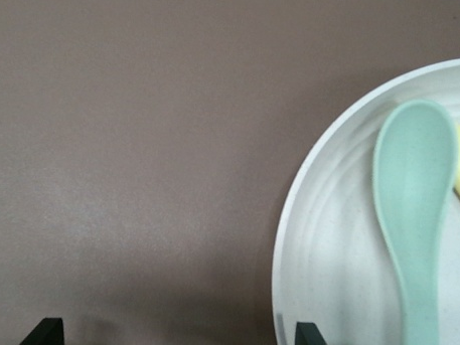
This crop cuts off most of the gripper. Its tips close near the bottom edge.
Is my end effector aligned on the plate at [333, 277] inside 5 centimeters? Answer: nope
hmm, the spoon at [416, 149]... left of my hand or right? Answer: right
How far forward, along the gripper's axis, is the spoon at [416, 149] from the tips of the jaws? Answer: 2.3 centimeters
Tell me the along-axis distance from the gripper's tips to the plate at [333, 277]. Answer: 1.9 centimeters
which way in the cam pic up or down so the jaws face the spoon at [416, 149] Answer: up
